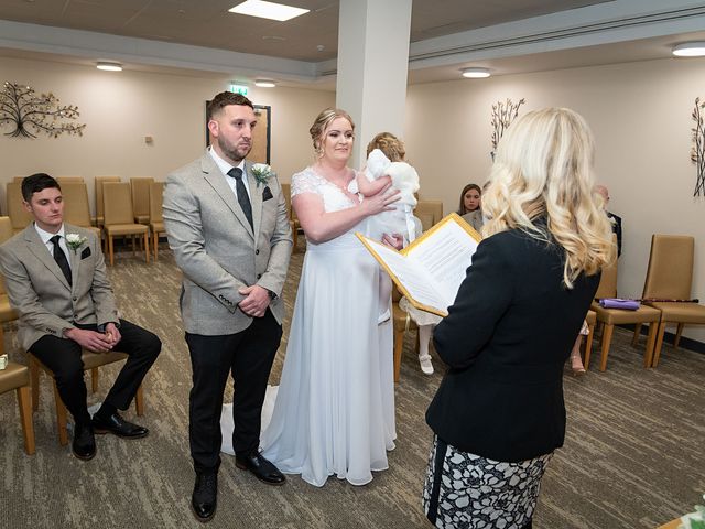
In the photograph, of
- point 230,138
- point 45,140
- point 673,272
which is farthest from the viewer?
point 45,140

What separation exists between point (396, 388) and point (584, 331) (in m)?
1.63

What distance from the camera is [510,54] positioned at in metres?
5.91

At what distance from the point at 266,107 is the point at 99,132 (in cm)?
299

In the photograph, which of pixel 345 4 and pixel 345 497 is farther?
pixel 345 4

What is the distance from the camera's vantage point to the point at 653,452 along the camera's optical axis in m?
3.33

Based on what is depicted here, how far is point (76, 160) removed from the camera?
8.74m

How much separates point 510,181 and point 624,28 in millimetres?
4293

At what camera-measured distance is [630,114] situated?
5891 millimetres

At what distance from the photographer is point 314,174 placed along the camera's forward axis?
2.65 m

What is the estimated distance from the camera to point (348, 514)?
259 cm

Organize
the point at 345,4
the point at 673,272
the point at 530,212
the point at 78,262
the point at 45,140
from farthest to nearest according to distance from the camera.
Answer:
the point at 45,140 → the point at 673,272 → the point at 345,4 → the point at 78,262 → the point at 530,212

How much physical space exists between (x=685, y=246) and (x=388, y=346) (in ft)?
11.9

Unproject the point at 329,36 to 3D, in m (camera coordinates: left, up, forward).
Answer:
(0.28, 2.87, 7.05)

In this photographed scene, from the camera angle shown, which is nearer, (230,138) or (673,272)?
(230,138)

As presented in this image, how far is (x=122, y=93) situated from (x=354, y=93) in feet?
21.4

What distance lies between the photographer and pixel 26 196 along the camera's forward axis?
9.98 feet

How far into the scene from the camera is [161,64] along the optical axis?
802cm

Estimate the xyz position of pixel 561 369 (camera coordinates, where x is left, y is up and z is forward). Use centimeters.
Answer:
(-58, -29, 155)

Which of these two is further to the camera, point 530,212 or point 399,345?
point 399,345

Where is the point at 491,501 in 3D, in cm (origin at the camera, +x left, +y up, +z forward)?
(-39, -66, 157)

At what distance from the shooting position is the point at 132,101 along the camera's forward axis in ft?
29.8

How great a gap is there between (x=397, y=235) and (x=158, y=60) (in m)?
6.71
